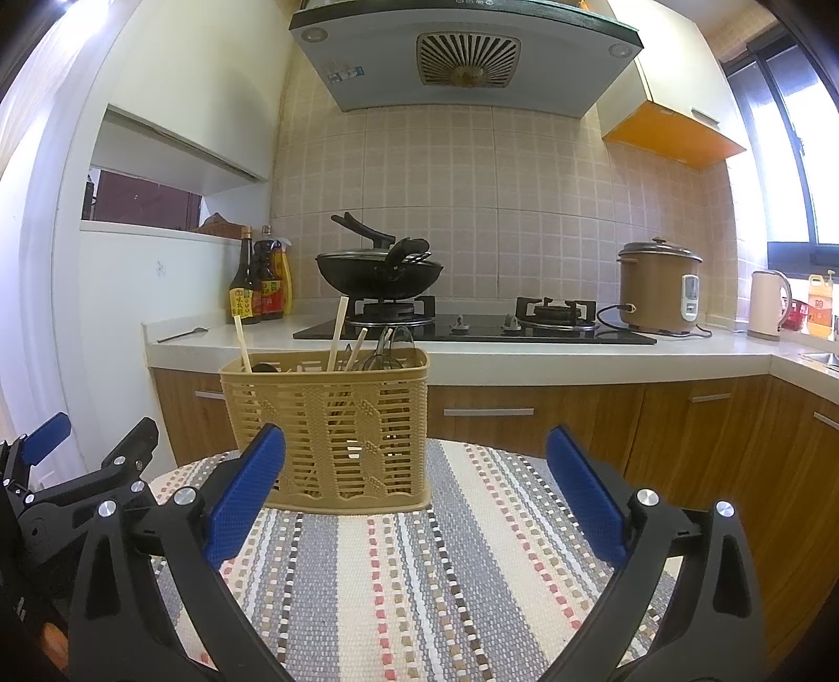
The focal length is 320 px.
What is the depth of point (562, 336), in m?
0.610
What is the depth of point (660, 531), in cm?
4.9
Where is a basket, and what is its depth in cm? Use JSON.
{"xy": [354, 429], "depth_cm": 25.8}
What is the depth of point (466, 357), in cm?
47.1
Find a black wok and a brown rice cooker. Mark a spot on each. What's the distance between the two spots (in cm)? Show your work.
Black wok: at (377, 273), depth ≈ 65.5 cm
Brown rice cooker: at (659, 273), depth ≈ 67.2 cm
Gap in the image plane ≈ 73.2 cm
Depth gap = 67.2 - 65.5 = 1.7 cm
Total distance = √(gap in the image plane² + depth gap²) = √(73.2² + 1.7²) = 73.2 cm
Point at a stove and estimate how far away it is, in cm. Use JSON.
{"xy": [540, 320], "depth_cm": 74.0}
